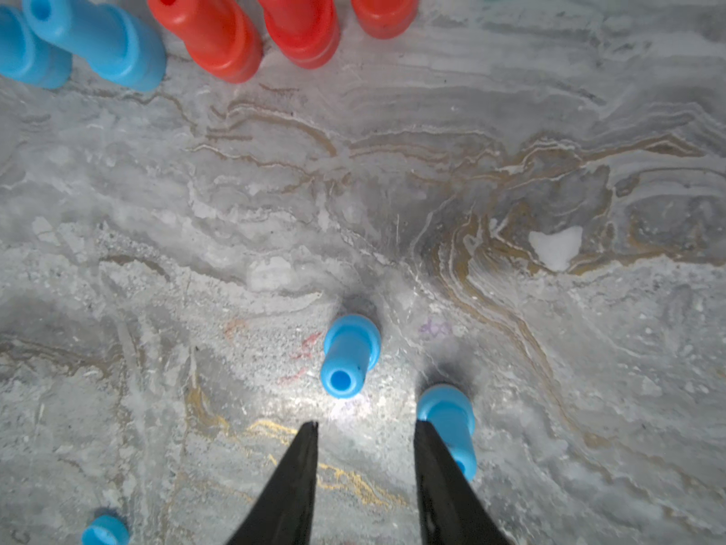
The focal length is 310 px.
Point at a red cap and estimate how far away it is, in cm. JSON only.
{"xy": [301, 23], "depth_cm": 10.5}
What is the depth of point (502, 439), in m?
0.152
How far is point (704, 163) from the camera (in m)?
0.119
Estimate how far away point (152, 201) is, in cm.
14.9
